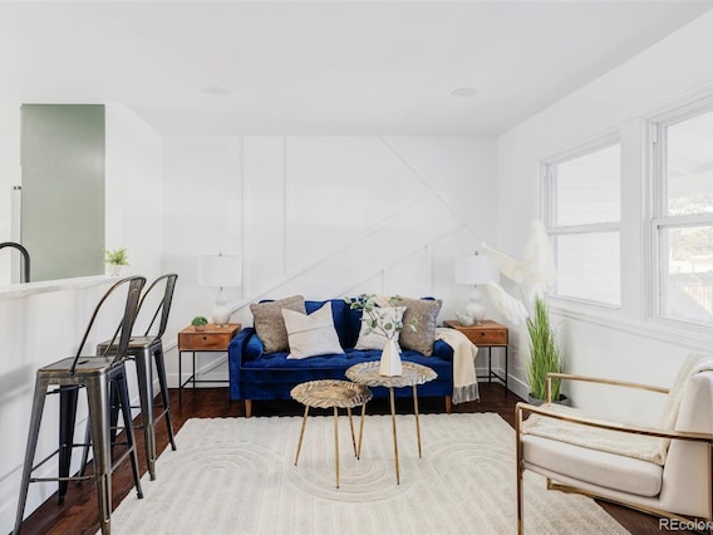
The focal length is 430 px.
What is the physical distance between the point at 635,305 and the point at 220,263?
328 cm

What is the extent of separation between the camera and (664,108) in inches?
102

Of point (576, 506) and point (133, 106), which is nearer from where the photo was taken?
point (576, 506)

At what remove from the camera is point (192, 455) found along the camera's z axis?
9.36 ft

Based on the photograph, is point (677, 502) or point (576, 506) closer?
point (677, 502)

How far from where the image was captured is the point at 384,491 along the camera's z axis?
244 cm

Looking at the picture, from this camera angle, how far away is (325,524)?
7.02ft

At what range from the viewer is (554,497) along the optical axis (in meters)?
2.41

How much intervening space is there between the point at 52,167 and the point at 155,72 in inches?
54.5

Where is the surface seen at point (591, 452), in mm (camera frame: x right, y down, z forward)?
(1029, 811, 1944)

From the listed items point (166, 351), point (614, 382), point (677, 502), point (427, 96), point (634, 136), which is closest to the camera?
point (677, 502)

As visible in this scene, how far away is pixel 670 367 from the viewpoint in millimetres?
2513

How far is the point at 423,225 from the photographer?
471cm

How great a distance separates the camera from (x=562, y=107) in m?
3.56

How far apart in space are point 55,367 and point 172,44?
6.19ft

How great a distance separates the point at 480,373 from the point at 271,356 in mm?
2277

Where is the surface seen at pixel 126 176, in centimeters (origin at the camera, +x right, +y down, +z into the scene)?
(-196, -77, 361)

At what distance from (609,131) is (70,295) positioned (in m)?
3.71

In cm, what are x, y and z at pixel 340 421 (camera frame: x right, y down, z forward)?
(-13, 122, 345)

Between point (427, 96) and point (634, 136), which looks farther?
point (427, 96)

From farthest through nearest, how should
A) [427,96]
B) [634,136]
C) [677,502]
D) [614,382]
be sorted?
[427,96] → [634,136] → [614,382] → [677,502]

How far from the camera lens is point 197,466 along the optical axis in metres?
2.70

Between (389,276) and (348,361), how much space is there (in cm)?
127
